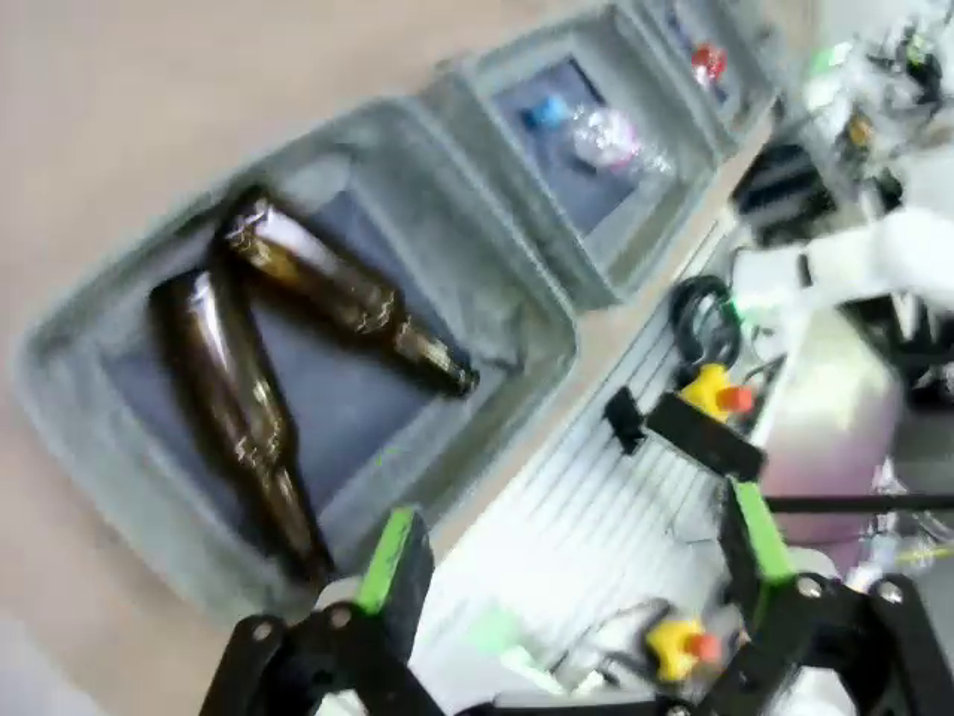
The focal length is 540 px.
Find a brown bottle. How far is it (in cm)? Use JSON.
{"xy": [309, 264], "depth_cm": 29.5}
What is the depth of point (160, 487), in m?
0.269
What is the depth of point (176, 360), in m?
0.259
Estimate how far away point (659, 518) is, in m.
0.737
